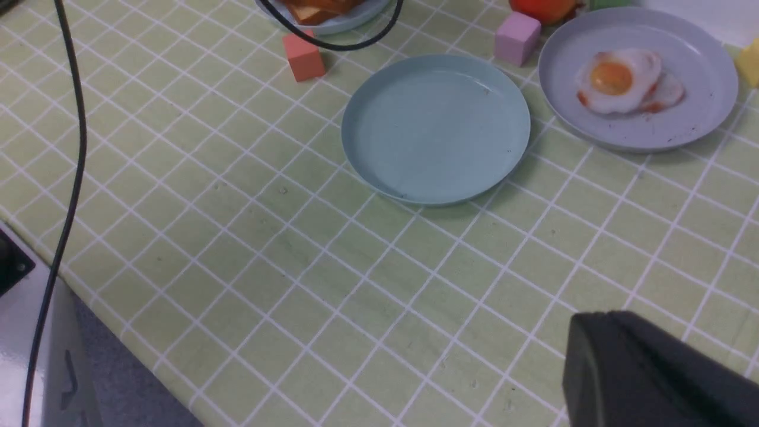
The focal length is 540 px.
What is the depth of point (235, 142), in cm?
57.5
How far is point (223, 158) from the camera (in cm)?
56.6
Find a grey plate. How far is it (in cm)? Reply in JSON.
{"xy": [620, 27], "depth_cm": 58.3}
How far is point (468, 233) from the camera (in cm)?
49.1
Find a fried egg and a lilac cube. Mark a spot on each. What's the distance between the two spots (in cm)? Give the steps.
Fried egg: at (618, 79), depth ≈ 53.3 cm
Lilac cube: at (517, 33), depth ≈ 55.9 cm
Difference across the image ≈ 10.7 cm
Depth difference = 55.9 − 53.3 = 2.6 cm
Straight-line distance = √(difference across the image² + depth difference²) = √(10.7² + 2.6²) = 11.0 cm
